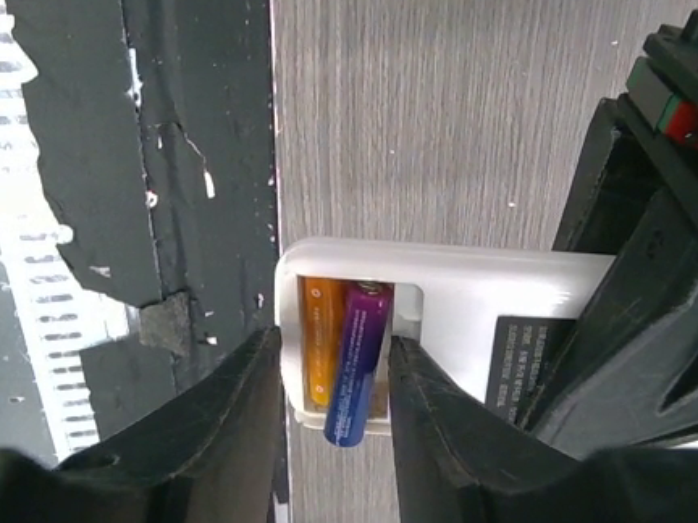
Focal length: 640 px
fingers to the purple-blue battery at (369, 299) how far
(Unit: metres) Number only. 0.017
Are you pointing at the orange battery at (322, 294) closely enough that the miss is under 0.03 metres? Yes
